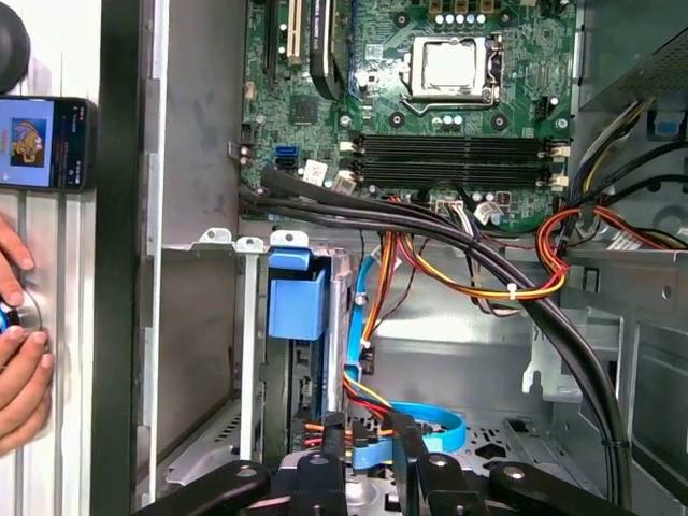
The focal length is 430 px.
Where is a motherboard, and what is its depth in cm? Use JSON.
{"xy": [421, 101], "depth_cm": 31.7}
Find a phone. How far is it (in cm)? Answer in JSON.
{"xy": [46, 131], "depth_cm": 36.0}
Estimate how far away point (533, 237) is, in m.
0.319
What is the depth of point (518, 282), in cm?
23.8
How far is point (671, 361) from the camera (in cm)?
25.0
